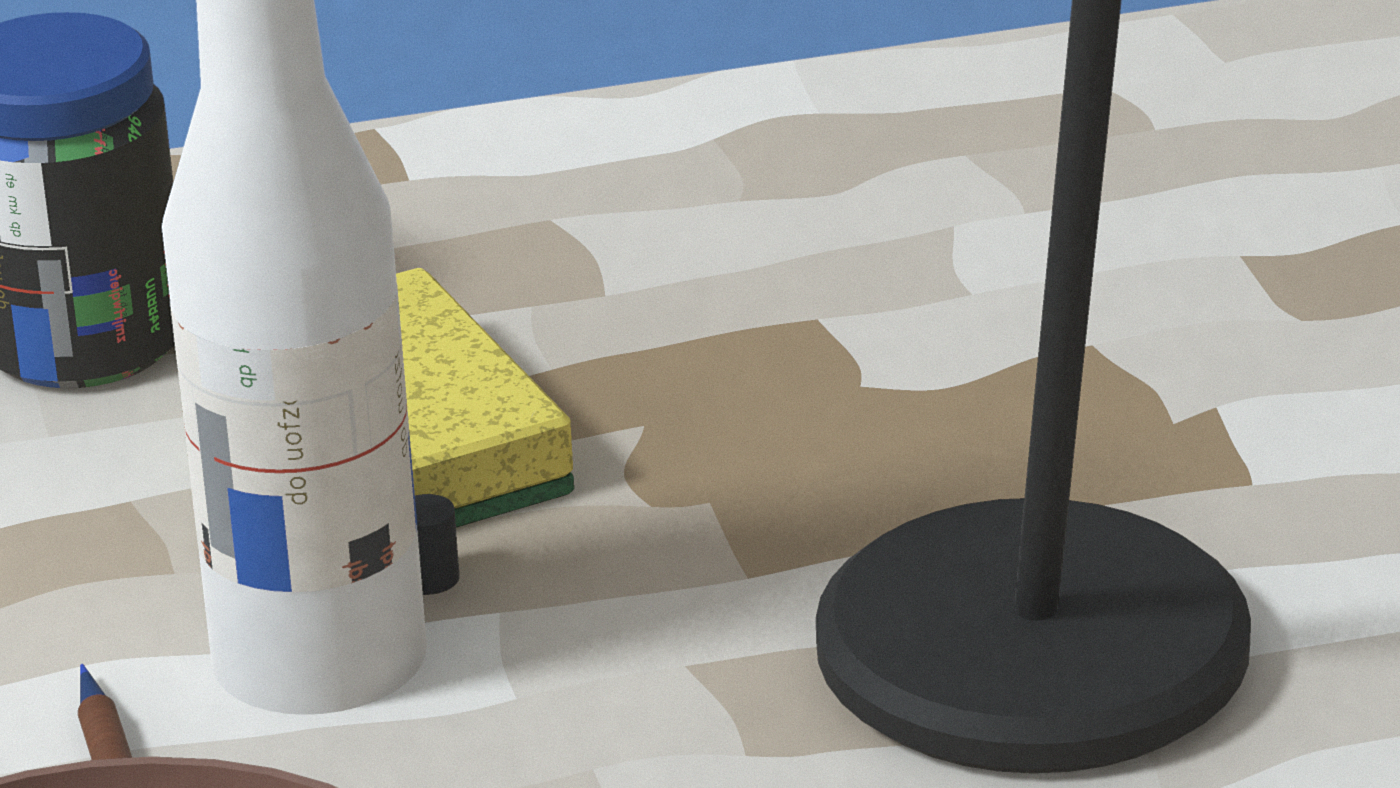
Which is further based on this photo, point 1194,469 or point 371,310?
point 1194,469

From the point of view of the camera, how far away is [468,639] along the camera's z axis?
120.7cm

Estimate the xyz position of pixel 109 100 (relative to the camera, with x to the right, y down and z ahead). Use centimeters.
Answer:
(-17.7, -8.8, 129.1)

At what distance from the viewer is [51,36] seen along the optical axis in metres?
1.32

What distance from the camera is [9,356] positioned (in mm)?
1329

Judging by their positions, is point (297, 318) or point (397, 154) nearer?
point (297, 318)

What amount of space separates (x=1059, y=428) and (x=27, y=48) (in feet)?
1.21

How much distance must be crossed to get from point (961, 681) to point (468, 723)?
13.5 cm

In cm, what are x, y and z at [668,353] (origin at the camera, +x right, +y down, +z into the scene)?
(-1.0, -1.3, 134.1)

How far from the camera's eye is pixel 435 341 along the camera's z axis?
1.30 metres

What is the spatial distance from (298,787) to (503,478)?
0.22 meters

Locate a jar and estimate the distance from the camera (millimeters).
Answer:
(81, 202), 1298 millimeters

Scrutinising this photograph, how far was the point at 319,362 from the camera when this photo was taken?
1.12m

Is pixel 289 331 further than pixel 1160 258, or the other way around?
pixel 1160 258

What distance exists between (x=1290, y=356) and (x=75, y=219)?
37.3 cm

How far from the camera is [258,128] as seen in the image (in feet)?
3.61

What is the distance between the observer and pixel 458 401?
1.27 m

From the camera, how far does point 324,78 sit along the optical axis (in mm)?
1113
